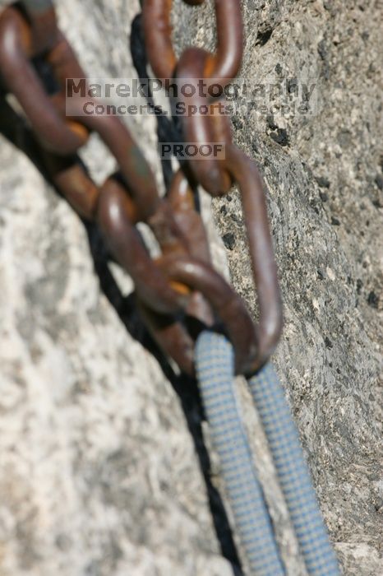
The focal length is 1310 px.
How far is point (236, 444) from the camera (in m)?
0.35
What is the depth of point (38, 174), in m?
0.36
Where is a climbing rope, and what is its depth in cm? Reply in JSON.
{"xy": [245, 470], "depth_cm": 35.2}
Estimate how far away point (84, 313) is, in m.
0.36
